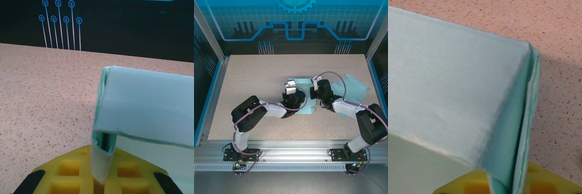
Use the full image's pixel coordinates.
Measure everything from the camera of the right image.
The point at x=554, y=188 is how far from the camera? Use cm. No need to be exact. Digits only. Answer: 6
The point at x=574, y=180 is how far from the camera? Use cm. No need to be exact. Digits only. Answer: 18
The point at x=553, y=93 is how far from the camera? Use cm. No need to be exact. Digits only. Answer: 23
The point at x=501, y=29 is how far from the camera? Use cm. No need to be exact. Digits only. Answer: 29
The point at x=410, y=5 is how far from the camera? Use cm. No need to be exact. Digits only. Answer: 34
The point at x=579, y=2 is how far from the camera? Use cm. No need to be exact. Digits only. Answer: 30
